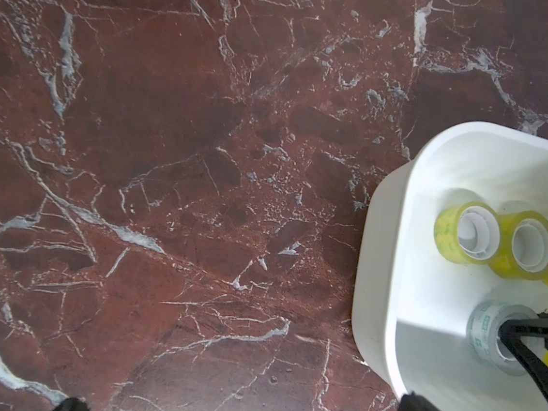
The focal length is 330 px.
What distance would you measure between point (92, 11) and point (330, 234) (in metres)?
0.218

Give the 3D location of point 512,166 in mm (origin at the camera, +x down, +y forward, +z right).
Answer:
(-23, 233, 156)

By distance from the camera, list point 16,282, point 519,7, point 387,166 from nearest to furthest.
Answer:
point 16,282, point 387,166, point 519,7

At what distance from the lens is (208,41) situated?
0.234 meters

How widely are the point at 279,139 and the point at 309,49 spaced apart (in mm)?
69

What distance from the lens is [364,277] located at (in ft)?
0.700

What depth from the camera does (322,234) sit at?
9.38 inches

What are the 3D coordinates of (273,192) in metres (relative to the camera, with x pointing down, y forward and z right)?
(-0.008, 0.233, -0.002)

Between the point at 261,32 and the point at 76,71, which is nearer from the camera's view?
the point at 76,71

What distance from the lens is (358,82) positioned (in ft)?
0.853

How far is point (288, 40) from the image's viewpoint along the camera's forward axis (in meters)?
0.249

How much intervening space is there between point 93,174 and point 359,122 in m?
0.192

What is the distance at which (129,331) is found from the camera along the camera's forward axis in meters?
0.198

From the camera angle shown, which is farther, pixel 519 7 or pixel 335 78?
pixel 519 7

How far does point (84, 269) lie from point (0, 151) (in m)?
0.087

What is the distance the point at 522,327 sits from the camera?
0.757ft

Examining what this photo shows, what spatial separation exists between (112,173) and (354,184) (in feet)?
0.557

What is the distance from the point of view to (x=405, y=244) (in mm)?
179

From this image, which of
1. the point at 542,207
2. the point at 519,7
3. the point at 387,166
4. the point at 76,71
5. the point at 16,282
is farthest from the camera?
the point at 519,7

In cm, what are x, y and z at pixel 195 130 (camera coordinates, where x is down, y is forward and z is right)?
(-4.8, 22.4, -5.5)

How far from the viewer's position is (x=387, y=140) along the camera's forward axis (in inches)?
10.24

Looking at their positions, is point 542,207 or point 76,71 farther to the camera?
point 542,207

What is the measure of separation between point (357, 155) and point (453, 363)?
15.9cm
